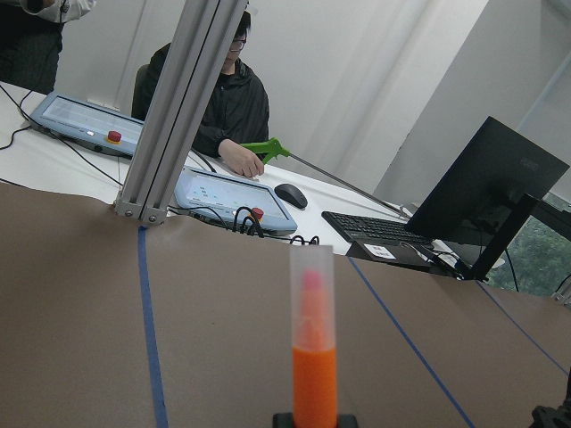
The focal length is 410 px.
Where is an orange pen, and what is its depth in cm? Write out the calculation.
Location: (312, 262)
Endpoints: (292, 337), (333, 336)
Span in the image = √((333 - 292)² + (337 - 336)²) = 41 px
Physical span ≈ 1.4 cm
Distance from the camera = focal length × physical span / span in the image = 410 × 1.4 / 41 = 14.0 cm
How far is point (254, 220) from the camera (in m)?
0.770
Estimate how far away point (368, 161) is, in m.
2.502
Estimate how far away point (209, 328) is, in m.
0.467
